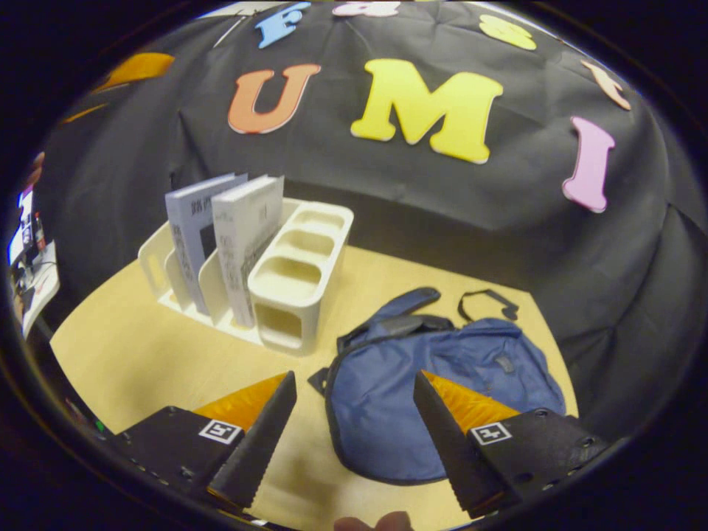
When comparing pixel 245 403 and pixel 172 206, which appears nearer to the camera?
pixel 245 403

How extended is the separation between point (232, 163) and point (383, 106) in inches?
21.57

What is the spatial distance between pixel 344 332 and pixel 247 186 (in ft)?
1.097

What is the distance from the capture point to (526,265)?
60.8 centimetres

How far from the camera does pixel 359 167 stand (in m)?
0.637

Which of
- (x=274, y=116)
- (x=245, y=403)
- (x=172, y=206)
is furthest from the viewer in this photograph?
(x=274, y=116)

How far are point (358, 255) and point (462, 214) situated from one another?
0.333 meters

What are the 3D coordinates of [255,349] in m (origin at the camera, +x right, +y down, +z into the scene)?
(-0.174, 0.164, 0.378)

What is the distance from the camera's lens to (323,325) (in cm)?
45.4

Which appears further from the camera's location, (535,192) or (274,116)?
(274,116)

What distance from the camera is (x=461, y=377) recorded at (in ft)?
1.073

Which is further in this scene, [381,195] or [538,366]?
[381,195]

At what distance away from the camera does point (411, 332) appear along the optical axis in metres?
0.413

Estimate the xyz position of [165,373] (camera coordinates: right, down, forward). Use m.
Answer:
(-0.336, 0.204, 0.288)

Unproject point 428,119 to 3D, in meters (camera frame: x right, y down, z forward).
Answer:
(0.190, -0.434, 0.504)

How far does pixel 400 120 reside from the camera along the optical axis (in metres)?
0.533

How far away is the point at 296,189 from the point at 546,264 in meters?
0.817

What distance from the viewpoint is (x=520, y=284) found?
2.153 ft

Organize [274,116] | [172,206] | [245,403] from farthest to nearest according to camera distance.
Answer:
[274,116]
[172,206]
[245,403]

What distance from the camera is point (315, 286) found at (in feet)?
1.124

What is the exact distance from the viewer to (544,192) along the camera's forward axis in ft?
1.559

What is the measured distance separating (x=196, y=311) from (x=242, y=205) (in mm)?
306

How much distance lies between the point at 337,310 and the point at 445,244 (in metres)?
0.389
